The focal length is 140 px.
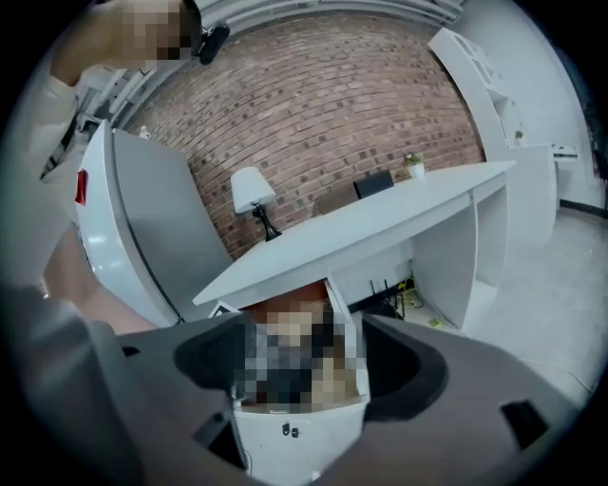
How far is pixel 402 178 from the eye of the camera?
2.523 ft

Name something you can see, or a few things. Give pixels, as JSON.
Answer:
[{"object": "brick wall", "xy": [332, 103]}]

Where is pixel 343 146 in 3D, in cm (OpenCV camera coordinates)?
(21.3, -54.9, 72.6)

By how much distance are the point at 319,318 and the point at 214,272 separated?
0.56 meters

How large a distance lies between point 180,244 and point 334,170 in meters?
0.86

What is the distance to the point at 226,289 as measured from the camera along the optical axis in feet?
0.97

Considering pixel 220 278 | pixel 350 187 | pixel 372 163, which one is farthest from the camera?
pixel 372 163

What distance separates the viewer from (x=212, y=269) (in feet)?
2.08

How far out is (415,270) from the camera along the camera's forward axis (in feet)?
2.56

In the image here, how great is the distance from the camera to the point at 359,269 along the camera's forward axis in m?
0.81

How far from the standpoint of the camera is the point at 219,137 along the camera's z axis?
2.260 ft

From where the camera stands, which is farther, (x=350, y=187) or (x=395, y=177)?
(x=395, y=177)

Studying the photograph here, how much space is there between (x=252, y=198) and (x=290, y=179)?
293 mm

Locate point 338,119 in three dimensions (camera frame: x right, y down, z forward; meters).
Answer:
(0.188, -0.720, 0.679)

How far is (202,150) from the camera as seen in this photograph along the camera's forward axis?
70.4 cm

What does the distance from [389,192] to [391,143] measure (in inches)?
17.98

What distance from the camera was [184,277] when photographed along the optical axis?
454 mm

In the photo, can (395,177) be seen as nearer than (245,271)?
No
